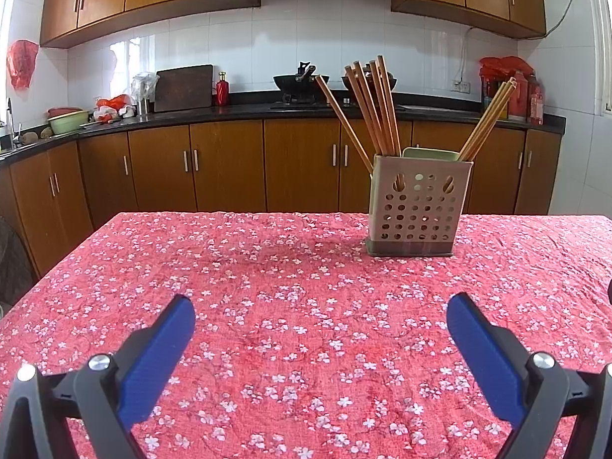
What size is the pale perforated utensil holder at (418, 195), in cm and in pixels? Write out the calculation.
True size ≈ 15.3 cm
Opposite edges: (414, 256), (424, 149)
Size in the image = sqrt((424 - 414)^2 + (256 - 149)^2) = 107 px
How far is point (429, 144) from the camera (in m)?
1.52
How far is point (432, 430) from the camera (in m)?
0.17
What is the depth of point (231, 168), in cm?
147.6
